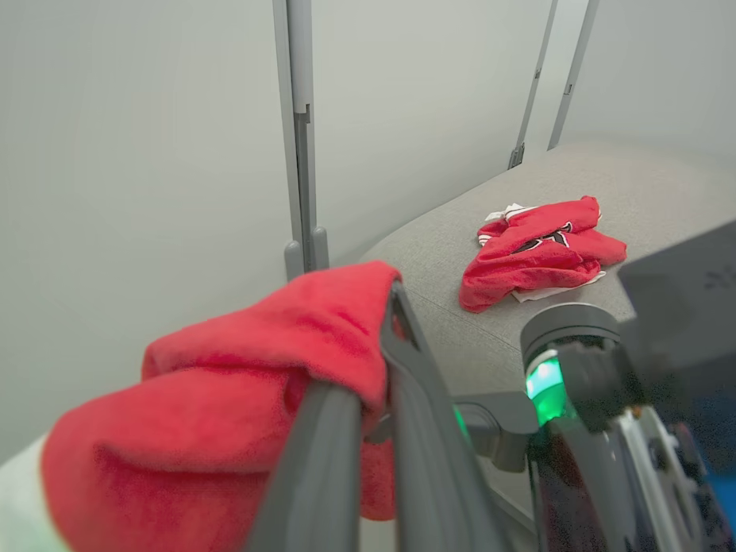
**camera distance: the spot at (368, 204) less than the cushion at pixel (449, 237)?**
no

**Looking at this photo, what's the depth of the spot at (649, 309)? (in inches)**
2.5 in

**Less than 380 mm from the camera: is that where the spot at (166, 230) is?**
no

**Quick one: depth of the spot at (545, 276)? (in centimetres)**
43.9 cm

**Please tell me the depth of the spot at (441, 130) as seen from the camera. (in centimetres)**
105.4 cm

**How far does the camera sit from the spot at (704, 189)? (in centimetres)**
78.1 cm

